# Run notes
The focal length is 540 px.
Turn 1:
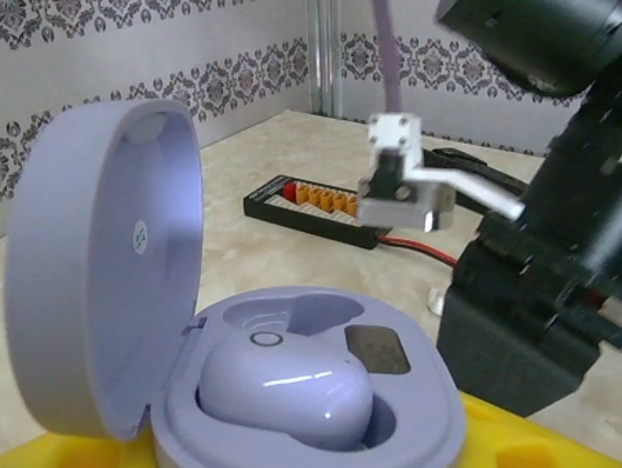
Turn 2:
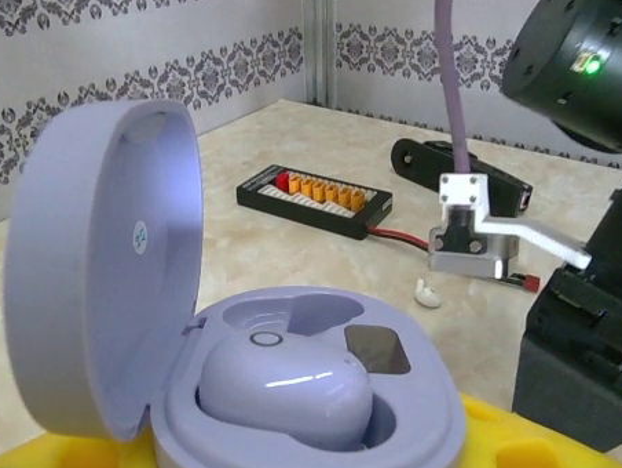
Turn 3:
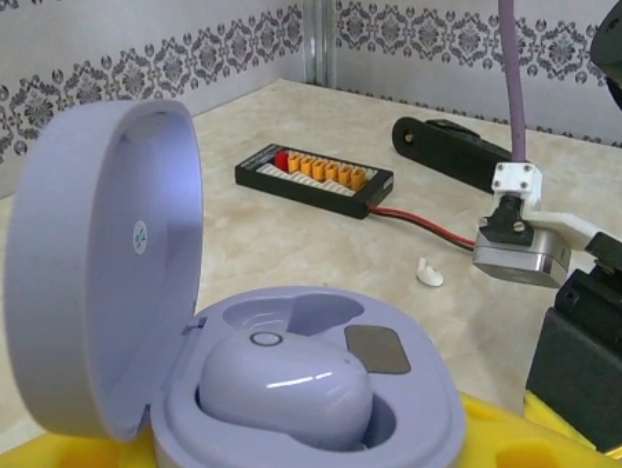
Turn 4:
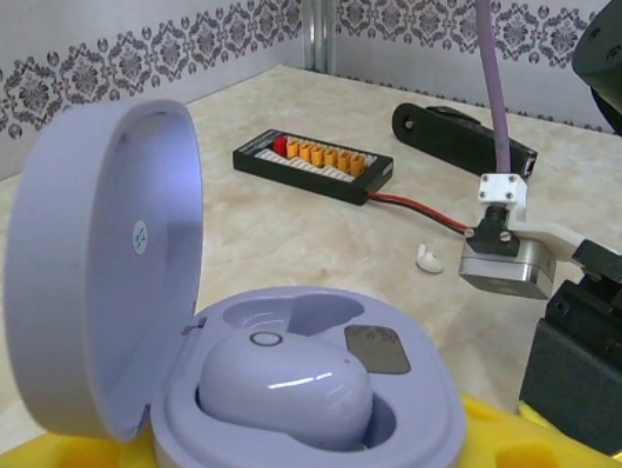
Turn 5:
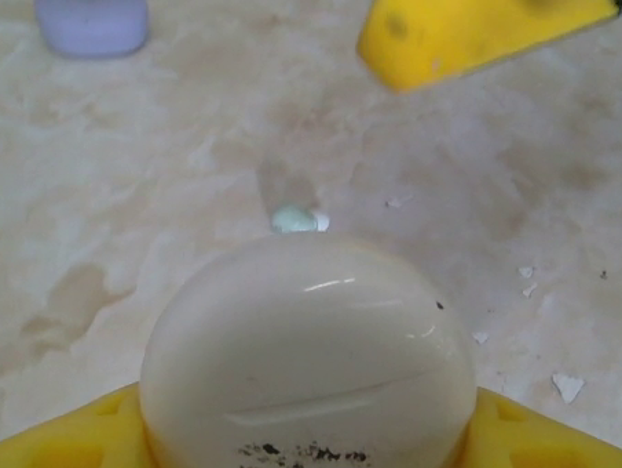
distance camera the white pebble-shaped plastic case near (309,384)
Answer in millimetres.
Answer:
about 70 mm
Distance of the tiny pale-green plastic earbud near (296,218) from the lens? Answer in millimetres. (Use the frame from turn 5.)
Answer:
about 251 mm
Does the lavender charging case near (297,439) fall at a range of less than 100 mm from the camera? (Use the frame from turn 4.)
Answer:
yes
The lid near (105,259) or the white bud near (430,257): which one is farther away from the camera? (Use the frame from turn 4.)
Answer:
the white bud
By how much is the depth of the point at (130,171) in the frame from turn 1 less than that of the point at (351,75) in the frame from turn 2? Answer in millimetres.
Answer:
783 mm
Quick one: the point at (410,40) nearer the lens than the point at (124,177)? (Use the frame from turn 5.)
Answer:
yes
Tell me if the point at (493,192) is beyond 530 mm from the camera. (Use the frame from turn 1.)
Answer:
no
